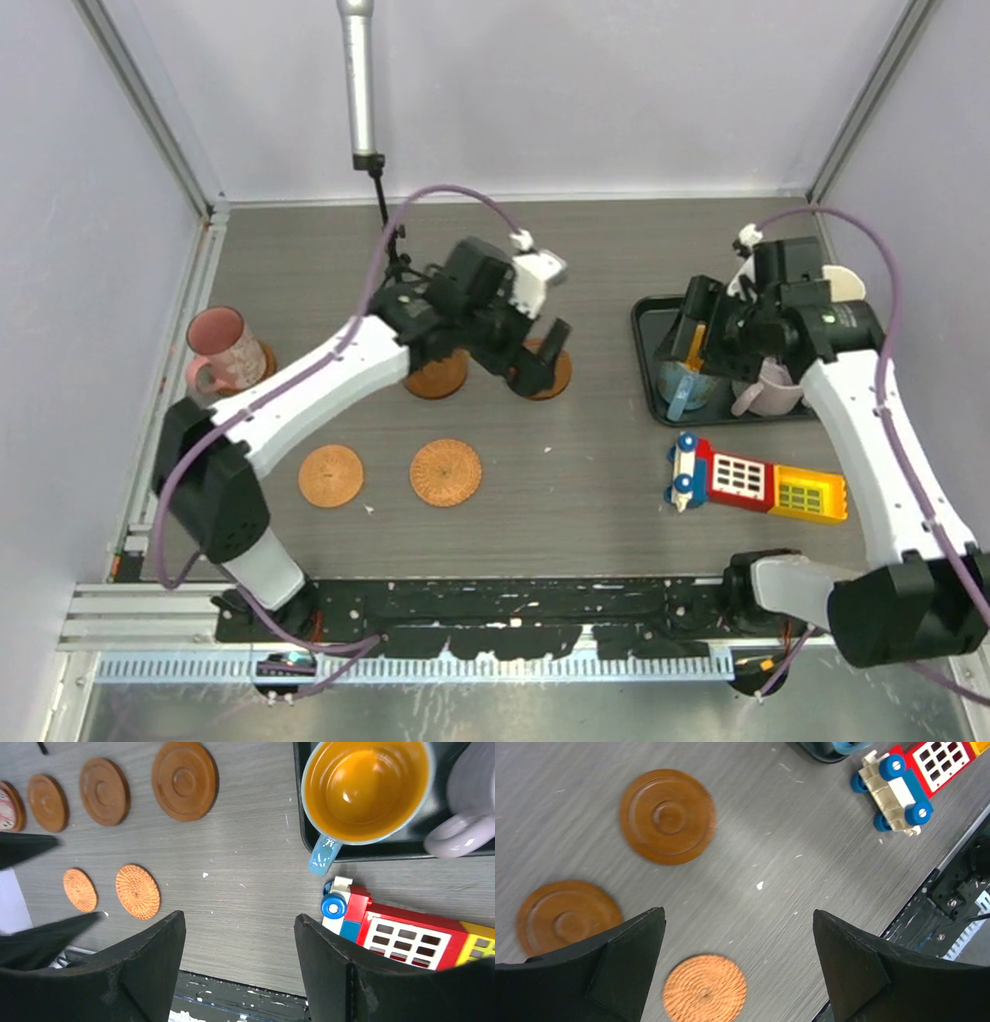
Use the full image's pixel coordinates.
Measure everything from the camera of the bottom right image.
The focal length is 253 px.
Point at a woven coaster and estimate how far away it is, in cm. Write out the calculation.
Pixel: (705, 994)
Edges: (663, 987), (746, 987)
Size in the image = 746 - 663 = 83 px
True size ≈ 10.8 cm
Depth = focal length × true size / size in the image = 253 × 10.8 / 83 = 32.9 cm
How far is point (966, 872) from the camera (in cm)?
37.6
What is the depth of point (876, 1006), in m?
0.080
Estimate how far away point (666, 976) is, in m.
0.320
